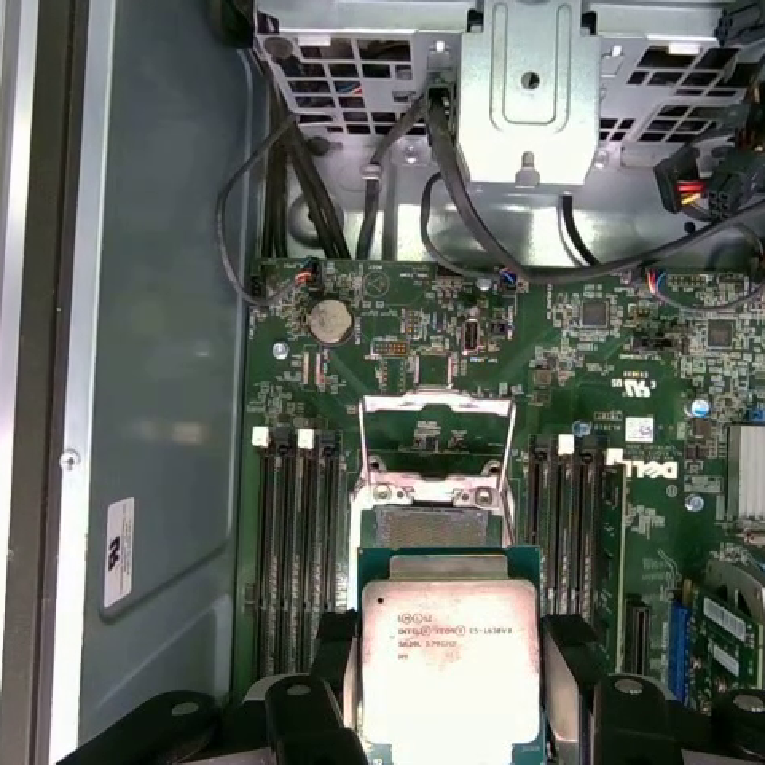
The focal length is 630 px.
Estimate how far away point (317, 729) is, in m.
0.092
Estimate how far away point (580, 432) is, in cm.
29.1
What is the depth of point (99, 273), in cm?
15.0
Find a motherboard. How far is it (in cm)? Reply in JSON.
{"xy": [690, 461], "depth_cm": 29.0}
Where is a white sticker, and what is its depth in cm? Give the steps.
Location: (120, 510)
Edge pixels: (116, 602), (121, 501)
Size in pixels = √((121 − 116)² + (602 − 501)²) = 101 px
True size ≈ 3.0 cm
Depth = focal length × true size ÷ size in pixels = 630 × 3.0 ÷ 101 = 18.7 cm
